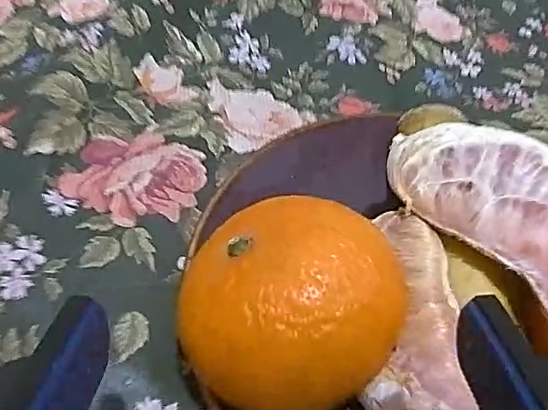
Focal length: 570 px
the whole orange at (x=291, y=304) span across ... 6.0 cm
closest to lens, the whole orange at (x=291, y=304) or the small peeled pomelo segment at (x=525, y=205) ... The whole orange
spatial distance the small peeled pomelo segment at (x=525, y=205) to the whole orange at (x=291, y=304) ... 9.3 cm
